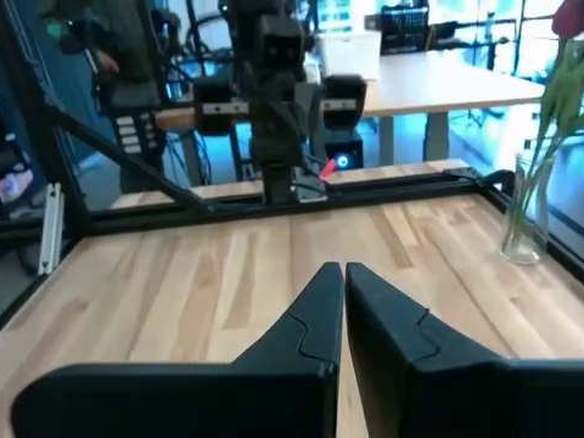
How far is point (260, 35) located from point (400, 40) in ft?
13.307

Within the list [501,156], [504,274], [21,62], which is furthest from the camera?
[501,156]

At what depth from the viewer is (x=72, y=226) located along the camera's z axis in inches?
27.80

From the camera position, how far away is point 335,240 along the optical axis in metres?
0.622

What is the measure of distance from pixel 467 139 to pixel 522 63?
135.9 centimetres

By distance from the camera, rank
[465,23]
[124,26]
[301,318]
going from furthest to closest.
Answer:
[465,23]
[124,26]
[301,318]

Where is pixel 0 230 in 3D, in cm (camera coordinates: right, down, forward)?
(-54.2, 2.2, 76.0)

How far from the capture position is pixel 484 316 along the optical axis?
0.434m

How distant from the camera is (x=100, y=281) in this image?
0.593 meters

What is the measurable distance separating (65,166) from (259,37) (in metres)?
0.442

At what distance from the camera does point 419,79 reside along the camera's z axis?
186.7 centimetres

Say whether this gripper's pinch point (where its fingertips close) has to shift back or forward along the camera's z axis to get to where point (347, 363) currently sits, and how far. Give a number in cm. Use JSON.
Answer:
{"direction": "forward", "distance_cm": 29.6}

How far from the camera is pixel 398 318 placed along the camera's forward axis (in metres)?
0.073

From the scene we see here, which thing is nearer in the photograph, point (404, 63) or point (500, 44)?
point (404, 63)

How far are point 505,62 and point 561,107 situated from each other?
4.321 meters

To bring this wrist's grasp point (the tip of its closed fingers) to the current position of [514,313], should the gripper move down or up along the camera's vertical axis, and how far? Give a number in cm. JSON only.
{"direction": "down", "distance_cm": 8.9}

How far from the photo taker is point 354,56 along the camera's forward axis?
1956mm

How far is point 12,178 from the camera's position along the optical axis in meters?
2.629

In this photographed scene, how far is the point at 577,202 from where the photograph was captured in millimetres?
2270

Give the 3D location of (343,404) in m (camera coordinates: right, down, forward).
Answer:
(0.048, 0.170, 0.361)

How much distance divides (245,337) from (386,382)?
0.404 meters

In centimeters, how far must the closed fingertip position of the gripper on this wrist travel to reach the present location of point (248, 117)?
34.0

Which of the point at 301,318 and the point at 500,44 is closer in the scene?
the point at 301,318

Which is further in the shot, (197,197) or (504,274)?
(197,197)

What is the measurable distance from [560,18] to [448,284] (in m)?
0.308

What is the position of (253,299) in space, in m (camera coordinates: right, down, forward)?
(-0.049, 0.104, 0.514)

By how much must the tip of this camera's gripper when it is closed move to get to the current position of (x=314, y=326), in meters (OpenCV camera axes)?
(-0.012, 0.001, -0.039)
